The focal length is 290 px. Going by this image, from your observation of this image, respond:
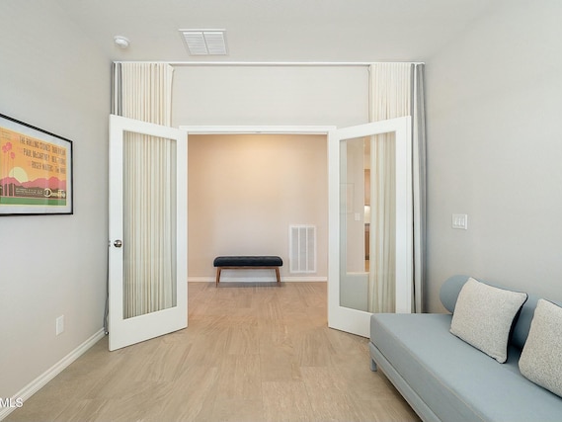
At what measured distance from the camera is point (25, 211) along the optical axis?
1832 mm

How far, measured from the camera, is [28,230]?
6.17 feet

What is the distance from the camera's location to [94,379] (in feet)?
6.93

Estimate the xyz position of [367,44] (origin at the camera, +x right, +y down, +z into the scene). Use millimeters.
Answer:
(835, -1605, 2859)

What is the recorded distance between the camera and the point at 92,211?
2623mm

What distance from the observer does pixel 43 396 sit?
1891mm

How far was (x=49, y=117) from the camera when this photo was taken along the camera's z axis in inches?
82.2

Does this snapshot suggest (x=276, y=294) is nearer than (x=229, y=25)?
No

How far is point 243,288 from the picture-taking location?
15.8 ft

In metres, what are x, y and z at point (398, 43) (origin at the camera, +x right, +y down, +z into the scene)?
(1.12, -1.60, 2.85)

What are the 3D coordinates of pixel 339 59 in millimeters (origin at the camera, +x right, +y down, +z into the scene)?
(610, -1599, 3113)

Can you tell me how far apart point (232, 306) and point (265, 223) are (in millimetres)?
1834

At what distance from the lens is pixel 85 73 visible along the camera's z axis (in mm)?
2519

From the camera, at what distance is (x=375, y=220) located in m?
3.07

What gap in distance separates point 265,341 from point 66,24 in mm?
3230

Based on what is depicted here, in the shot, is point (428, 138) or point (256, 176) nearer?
point (428, 138)

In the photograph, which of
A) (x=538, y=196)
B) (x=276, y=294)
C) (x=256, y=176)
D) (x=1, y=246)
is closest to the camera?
(x=1, y=246)

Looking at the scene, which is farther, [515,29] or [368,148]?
[368,148]

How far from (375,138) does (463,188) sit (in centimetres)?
92

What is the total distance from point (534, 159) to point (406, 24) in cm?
151

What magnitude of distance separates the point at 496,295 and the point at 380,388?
3.25 feet

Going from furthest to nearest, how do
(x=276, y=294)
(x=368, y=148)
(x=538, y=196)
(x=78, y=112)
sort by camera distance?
(x=276, y=294) > (x=368, y=148) > (x=78, y=112) > (x=538, y=196)

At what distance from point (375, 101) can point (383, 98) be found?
90 millimetres
